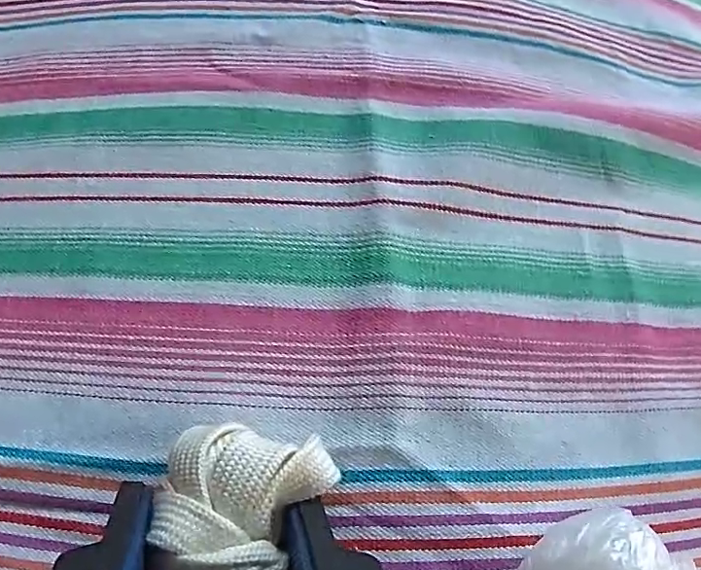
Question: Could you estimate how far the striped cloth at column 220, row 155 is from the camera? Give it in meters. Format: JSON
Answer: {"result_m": 0.157}

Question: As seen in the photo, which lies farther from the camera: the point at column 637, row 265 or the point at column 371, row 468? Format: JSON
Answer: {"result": "point at column 637, row 265"}

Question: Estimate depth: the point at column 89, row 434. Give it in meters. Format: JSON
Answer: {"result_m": 0.117}

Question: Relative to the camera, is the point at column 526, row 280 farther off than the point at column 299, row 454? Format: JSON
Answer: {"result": true}

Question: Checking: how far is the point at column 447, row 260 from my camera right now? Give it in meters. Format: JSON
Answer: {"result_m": 0.152}

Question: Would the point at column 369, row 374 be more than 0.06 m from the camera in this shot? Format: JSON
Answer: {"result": true}

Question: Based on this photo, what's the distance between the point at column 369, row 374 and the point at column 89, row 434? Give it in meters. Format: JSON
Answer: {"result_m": 0.063}

